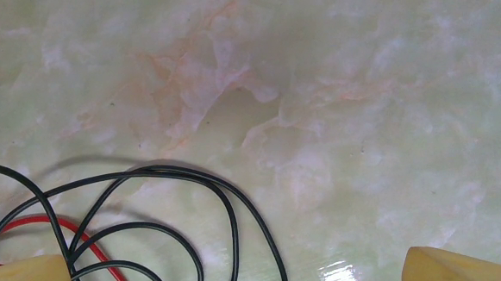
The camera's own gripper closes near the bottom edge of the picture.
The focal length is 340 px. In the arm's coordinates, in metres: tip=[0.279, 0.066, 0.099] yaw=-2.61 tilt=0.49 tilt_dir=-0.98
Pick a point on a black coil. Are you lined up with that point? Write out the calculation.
Black coil: at (158, 168)
Spot straight below the gripper: (239, 213)
Error right in the picture ~ -0.043 m
Error up in the picture ~ 0.025 m
Picture right, in the arm's axes = (cos(yaw), sin(yaw)) = (cos(-2.61), sin(-2.61)) = (-0.862, -0.507)
Picture up, in the arm's axes = (-sin(yaw), cos(yaw)) = (0.507, -0.862)
Move = error right * picture right + error up * picture up = -0.043 * (-0.862, -0.507) + 0.025 * (0.507, -0.862) = (0.050, 0.000) m
Target = tip + move = (0.279, 0.066) + (0.050, 0.000) = (0.329, 0.066) m
Length of the move = sqrt(0.050**2 + 0.000**2) = 0.050 m
Lined up (within 0.02 m)? 0.050 >= 0.02, so no
